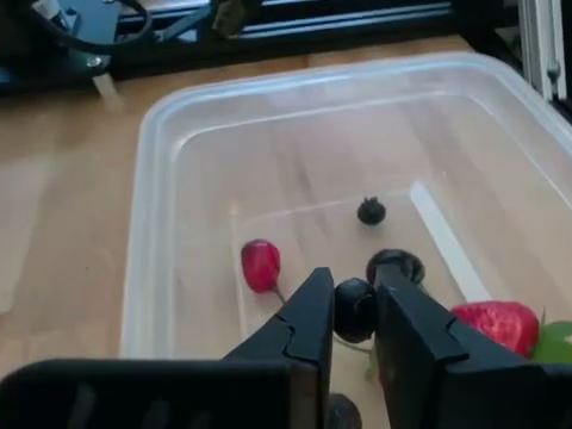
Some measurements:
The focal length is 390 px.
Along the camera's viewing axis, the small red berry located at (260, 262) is 0.19 metres out.
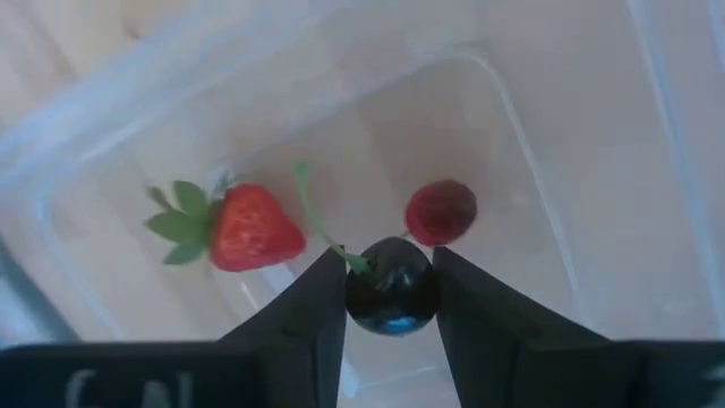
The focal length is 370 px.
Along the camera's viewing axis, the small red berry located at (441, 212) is 0.12 metres out.
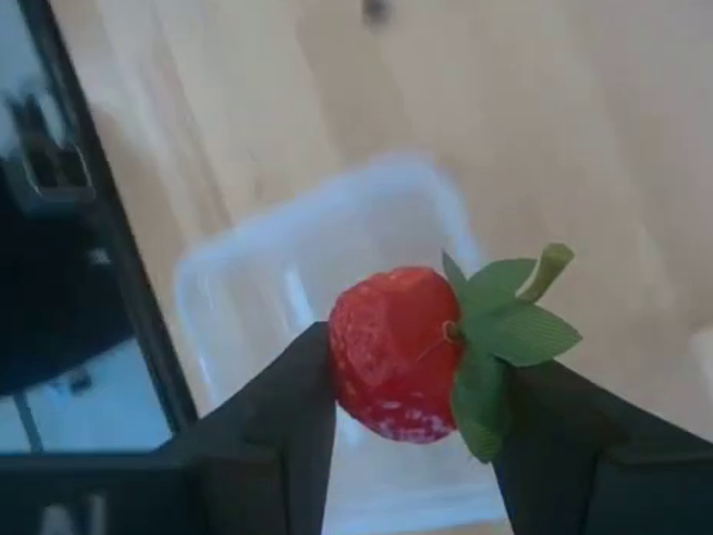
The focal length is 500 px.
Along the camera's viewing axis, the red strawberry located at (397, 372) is 0.08 metres out.
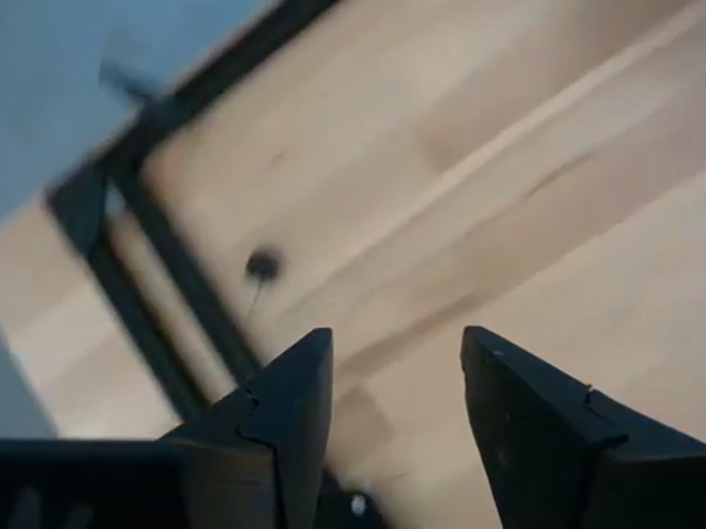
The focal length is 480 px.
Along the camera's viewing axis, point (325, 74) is 0.34 metres out.
